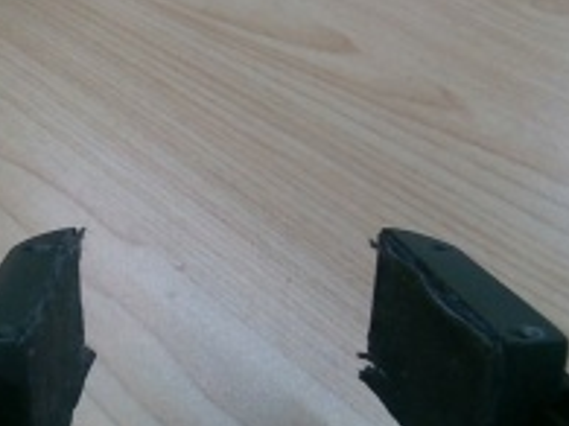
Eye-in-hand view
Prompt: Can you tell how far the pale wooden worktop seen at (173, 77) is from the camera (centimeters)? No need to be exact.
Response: ~20 centimeters

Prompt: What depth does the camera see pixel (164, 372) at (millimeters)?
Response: ~145 millimeters

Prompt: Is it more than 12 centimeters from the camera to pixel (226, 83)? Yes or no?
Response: yes

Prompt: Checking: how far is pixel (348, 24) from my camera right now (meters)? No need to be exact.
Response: ~0.21 meters

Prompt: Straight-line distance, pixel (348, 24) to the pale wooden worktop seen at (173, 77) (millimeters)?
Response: ~60 millimeters

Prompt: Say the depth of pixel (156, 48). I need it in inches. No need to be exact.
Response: ~8 inches

